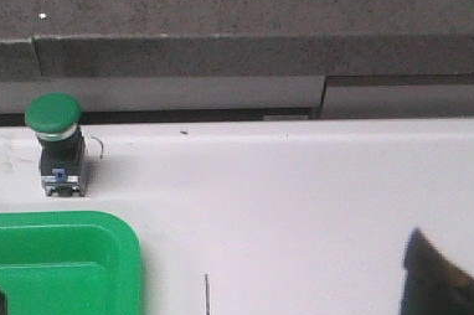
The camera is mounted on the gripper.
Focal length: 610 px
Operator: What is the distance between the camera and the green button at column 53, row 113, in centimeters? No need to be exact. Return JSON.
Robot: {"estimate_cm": 42}
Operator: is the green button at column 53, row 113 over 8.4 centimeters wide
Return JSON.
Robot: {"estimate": false}
